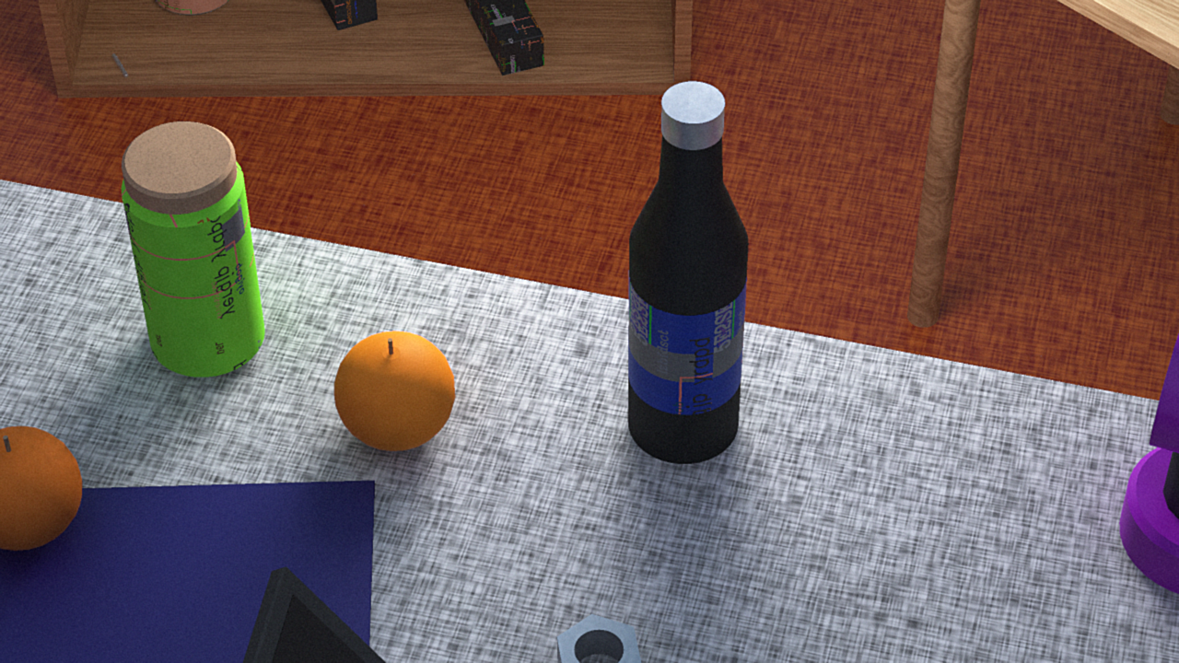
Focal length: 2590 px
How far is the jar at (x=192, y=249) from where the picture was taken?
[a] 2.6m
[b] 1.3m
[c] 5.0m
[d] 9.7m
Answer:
[b]
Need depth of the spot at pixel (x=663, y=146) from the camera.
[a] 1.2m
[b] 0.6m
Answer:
[a]
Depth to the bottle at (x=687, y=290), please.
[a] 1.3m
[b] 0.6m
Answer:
[a]
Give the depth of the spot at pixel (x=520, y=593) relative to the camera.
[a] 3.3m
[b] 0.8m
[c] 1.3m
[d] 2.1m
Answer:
[c]
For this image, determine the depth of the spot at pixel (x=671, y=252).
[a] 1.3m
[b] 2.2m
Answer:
[a]
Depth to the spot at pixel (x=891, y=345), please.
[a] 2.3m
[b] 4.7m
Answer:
[a]
